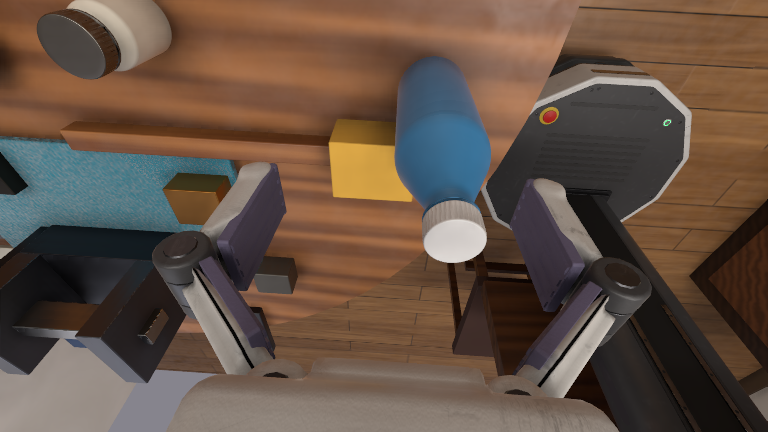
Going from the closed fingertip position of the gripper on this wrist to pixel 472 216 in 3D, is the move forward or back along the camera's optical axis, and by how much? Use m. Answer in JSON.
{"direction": "forward", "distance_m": 0.034}

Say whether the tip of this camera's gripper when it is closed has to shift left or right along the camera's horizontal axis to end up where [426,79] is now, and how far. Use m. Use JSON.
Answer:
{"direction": "right", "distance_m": 0.029}

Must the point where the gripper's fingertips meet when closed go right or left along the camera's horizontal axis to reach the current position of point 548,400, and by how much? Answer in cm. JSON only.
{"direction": "right", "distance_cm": 2.1}

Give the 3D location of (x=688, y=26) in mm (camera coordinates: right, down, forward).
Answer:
(861, -536, 930)

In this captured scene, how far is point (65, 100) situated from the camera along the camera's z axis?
370 mm

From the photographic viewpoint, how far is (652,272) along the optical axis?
0.774 metres

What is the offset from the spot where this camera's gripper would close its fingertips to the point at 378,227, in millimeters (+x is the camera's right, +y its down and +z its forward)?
(-14, 26, 339)

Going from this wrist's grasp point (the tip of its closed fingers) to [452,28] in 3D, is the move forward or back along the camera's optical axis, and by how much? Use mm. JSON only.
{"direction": "forward", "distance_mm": 168}

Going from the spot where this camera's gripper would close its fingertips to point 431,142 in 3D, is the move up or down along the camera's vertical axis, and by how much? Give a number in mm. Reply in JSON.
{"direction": "up", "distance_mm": 38}

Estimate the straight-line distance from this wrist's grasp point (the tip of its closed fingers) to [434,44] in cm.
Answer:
23.9

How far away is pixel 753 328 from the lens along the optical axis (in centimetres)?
130.4

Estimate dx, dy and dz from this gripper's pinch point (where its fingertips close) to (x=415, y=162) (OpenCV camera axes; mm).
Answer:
(14, -26, 76)

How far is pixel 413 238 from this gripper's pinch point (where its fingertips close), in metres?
0.354

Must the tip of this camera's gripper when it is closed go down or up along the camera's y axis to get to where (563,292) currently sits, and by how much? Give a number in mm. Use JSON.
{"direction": "down", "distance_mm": 33}

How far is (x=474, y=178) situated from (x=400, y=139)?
0.200 ft

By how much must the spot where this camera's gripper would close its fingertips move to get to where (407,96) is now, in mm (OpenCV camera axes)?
(13, -89, 135)

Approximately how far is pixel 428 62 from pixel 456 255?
20.3cm

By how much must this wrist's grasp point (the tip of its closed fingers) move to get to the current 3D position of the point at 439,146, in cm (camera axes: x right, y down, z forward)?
(2.8, -3.4, 7.0)

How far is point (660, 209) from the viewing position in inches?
53.41

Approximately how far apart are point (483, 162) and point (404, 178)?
5.3 cm
